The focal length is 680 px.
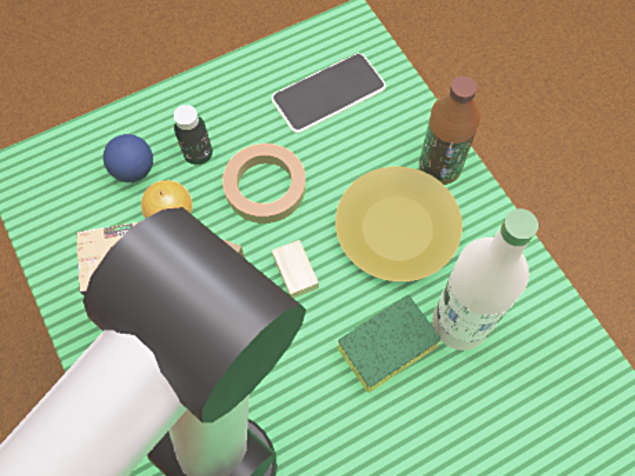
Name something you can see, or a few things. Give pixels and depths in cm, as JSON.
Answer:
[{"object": "ball", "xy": [127, 157], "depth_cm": 91.8}, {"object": "block", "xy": [296, 269], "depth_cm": 89.0}, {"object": "bottle", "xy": [192, 135], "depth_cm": 91.9}]

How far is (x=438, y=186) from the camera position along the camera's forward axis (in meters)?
0.94

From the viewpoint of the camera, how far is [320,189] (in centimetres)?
96.4

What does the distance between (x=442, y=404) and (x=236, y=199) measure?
0.38 m

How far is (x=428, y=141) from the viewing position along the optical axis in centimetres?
89.5

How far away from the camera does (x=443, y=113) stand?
83.7cm

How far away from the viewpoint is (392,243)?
0.92 m

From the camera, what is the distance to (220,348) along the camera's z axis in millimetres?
361

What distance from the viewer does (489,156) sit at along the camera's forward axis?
1809mm

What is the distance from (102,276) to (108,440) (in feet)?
0.30

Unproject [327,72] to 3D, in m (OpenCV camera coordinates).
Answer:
(0.017, -0.249, 1.035)

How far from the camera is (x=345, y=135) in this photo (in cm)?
99.9

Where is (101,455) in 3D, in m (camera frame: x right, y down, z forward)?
(-0.119, 0.121, 0.378)

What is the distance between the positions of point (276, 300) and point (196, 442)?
0.21m

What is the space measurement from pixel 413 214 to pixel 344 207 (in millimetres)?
97
